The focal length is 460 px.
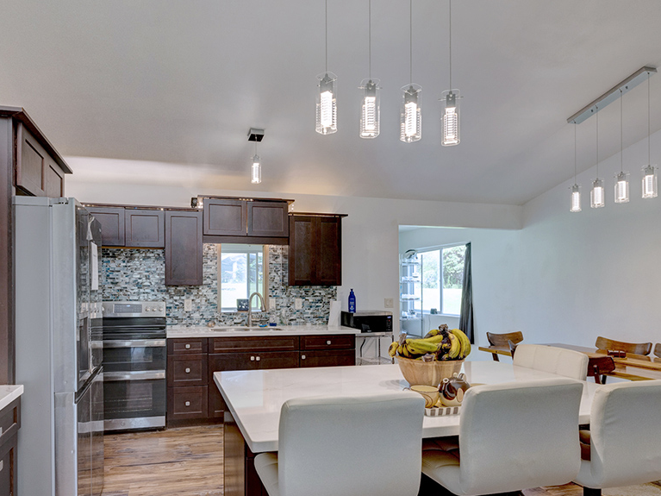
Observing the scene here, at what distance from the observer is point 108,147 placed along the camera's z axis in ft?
13.5

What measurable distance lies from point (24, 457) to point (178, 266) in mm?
2764

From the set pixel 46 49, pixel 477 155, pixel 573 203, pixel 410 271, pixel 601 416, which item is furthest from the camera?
pixel 410 271

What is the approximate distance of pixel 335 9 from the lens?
3.00 m

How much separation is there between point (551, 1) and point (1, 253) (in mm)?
3480

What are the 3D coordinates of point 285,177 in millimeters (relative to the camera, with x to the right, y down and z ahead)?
(-522, -765, 5111)

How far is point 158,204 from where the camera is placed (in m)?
4.90

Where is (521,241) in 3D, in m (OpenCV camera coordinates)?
(2.60, -0.06, 6.86)

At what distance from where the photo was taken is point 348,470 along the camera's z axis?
1.42 m

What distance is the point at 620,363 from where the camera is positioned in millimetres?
3876

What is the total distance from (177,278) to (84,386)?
93.7 inches

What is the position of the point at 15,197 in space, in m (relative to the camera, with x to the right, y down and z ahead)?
(-1.49, -0.24, 2.03)

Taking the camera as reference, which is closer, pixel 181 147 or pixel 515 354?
pixel 515 354

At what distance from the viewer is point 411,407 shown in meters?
1.48

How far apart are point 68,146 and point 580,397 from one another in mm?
4269

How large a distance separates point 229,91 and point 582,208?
4.35m

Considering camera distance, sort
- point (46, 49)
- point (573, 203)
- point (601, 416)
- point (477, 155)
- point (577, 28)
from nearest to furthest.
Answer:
point (601, 416)
point (46, 49)
point (577, 28)
point (573, 203)
point (477, 155)

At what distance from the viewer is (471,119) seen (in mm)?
4425

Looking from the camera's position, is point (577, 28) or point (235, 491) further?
point (577, 28)

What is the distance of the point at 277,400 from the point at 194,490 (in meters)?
1.57

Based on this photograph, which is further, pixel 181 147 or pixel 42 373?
pixel 181 147

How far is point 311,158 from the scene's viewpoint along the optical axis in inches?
188

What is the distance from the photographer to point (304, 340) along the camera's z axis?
4710mm
